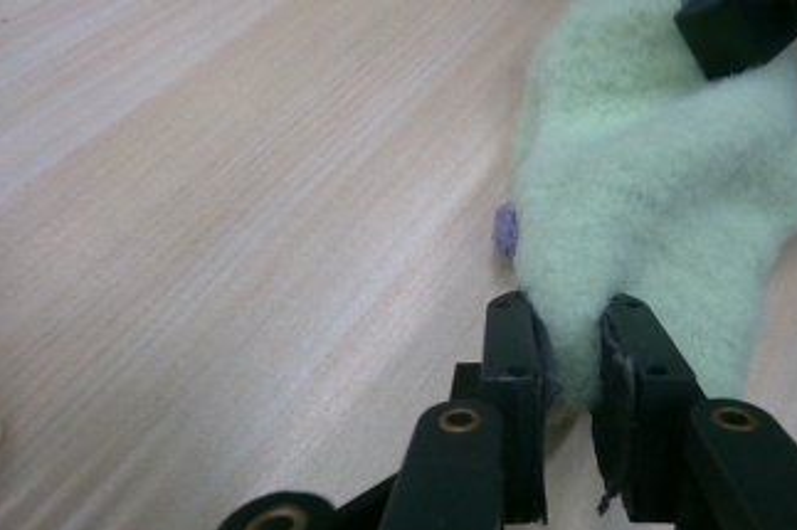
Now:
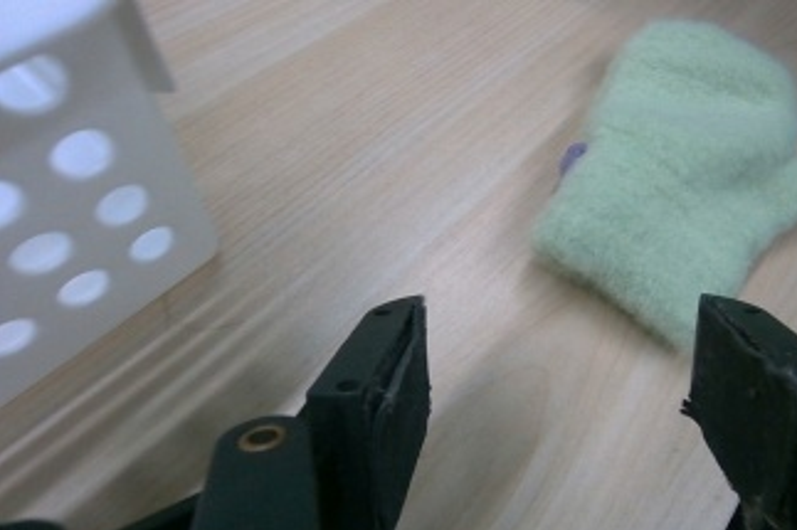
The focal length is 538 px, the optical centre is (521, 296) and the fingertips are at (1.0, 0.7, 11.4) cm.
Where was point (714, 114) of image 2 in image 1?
[685, 101]
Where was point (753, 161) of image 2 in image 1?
[751, 151]
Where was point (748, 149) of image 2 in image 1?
[742, 136]
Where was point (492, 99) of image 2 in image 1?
[392, 142]
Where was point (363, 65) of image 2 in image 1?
[216, 121]
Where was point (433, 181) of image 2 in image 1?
[319, 269]
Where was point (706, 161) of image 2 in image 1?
[688, 172]
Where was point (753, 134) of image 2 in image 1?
[746, 112]
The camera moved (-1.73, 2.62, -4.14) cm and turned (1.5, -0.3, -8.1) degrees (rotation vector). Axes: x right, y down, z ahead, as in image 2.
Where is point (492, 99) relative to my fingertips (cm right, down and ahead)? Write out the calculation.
Same point in image 1: (392, 142)
Lens distortion: small
Without the rotation = (392, 142) rotated by (-1.5, 0.3, 8.1) degrees = (418, 141)
Disparity in x = 418 - 492 = -74 px
Pixels from centre = 418 - 521 = -103 px
Depth = (focal length × move right - pixels from centre × move ahead) / disparity = (538 × (-1.73) - (-103) × (-4.14)) / (-74) = (-930.74 - 426.42) / (-74) = -1357.16 / (-74) = 18.3 cm
Right of the camera = (x - centre x) × depth / focal length = (492 - 521) × 18.3 / 538 = -1.0 cm
Down from the camera = (y - centre y) × depth / focal length = (99 - 296) × 18.3 / 538 = -6.7 cm
Offset = (right, down, depth) - fingertips = (-1.0, -6.7, 18.3) - (1.0, 0.7, 11.4) = (-2.0, -7.4, 6.9) cm
Between the fingers? no
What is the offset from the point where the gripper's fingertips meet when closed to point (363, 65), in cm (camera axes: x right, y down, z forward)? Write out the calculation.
Same point in image 1: (216, 121)
Lens distortion: small
Without the rotation = (216, 121) rotated by (-1.5, 0.3, 8.1) degrees = (249, 96)
Disparity in x = 249 - 363 = -114 px
Pixels from centre = 249 - 521 = -272 px
Depth = (focal length × move right - pixels from centre × move ahead) / disparity = (538 × (-1.73) - (-272) × (-4.14)) / (-114) = (-930.74 - 1126.08) / (-114) = -2056.82 / (-114) = 18.0 cm
Right of the camera = (x - centre x) × depth / focal length = (363 - 521) × 18.0 / 538 = -5.3 cm
Down from the camera = (y - centre y) × depth / focal length = (65 - 296) × 18.0 / 538 = -7.7 cm
Offset = (right, down, depth) - fingertips = (-5.3, -7.7, 18.0) - (1.0, 0.7, 11.4) = (-6.3, -8.4, 6.6) cm
Between the fingers? no
